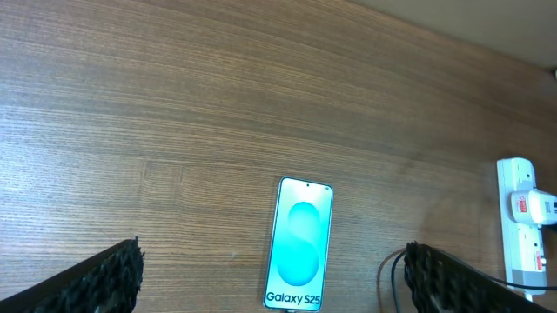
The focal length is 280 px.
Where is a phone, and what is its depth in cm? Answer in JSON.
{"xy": [294, 285], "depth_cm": 31.5}
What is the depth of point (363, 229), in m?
0.366
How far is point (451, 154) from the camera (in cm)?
44.3
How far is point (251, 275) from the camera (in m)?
0.311
